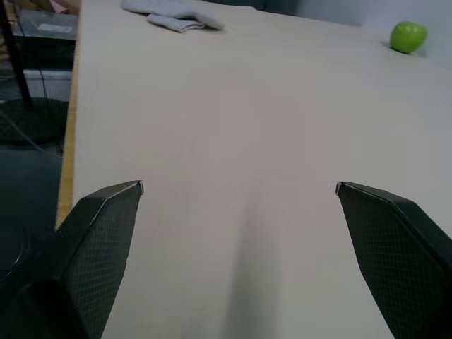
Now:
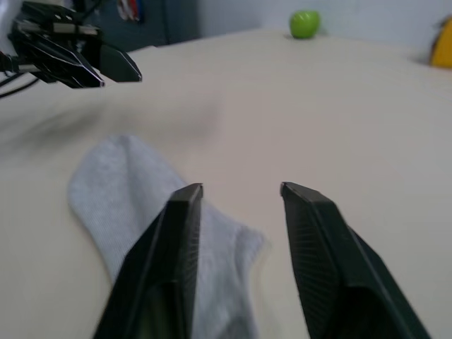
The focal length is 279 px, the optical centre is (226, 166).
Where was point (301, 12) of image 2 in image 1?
[410, 24]
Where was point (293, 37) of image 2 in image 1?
[391, 47]
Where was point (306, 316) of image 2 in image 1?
on the gripper
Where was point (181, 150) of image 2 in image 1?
[255, 101]
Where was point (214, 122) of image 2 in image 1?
[290, 90]
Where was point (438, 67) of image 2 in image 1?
out of view
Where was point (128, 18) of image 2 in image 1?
out of view
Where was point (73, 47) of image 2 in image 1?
out of view
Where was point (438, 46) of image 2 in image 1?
out of view
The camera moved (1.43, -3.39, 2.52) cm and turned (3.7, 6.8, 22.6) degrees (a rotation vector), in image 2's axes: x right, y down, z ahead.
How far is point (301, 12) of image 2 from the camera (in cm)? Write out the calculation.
In image 1: (410, 24)
Lens distortion: small
Corrected for the turn = (410, 24) rotated by (-3.7, -6.8, -22.6) degrees = (304, 5)
Disparity in y = 5 - 12 = -7 px, too small to triangulate
Depth by eye ≈ 64.2 cm
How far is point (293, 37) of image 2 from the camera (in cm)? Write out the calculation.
In image 1: (391, 47)
Lens distortion: small
Corrected for the turn = (391, 47) rotated by (-3.7, -6.8, -22.6) degrees = (297, 29)
Disparity in y = 29 - 37 = -8 px, too small to triangulate
Depth by eye ≈ 66.6 cm
